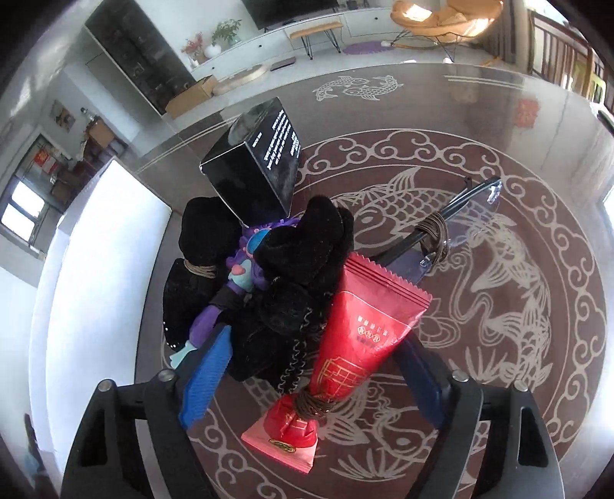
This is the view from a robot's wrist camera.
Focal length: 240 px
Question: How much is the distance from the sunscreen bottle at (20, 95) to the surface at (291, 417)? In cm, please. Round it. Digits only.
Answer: Sunscreen bottle not found

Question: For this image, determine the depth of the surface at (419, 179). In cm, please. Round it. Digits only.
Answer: 15

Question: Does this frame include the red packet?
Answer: Yes

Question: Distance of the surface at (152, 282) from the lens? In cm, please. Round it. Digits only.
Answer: 19

